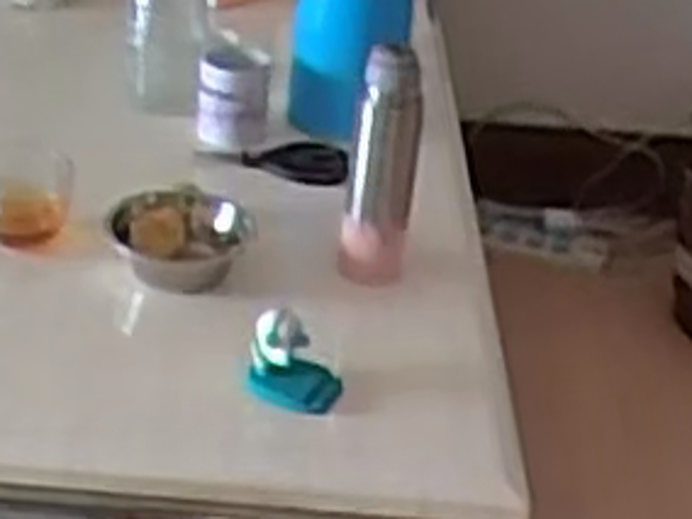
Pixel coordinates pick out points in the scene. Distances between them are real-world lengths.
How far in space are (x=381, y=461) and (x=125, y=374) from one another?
248mm

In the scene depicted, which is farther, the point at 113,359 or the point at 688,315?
the point at 688,315

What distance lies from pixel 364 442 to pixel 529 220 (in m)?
1.342

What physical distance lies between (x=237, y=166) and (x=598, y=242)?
0.992 metres

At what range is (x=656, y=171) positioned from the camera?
2.714m

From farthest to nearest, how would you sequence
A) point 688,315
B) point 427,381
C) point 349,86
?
point 688,315
point 349,86
point 427,381

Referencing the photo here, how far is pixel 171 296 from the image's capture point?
152.9 cm

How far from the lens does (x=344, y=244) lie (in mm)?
1633

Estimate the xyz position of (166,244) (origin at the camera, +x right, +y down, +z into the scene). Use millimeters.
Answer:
(-175, -14, 1578)

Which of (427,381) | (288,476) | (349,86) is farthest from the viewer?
(349,86)

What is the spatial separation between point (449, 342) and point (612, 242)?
114.0cm

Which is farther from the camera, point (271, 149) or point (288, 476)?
point (271, 149)

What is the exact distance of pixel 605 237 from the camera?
8.835 ft

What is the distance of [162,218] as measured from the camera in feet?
5.226

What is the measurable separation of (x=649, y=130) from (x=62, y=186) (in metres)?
1.250

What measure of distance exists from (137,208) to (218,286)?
0.123 m

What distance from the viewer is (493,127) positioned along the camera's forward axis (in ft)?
8.975

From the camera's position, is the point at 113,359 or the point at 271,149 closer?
the point at 113,359

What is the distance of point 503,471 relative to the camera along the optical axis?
1.402m

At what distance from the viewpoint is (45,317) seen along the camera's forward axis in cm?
152.9

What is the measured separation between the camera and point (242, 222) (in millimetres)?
1589

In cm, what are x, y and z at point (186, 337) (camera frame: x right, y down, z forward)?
(-14.6, 7.2, 148.5)

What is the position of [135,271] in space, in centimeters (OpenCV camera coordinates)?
(-20.1, 1.2, 154.2)
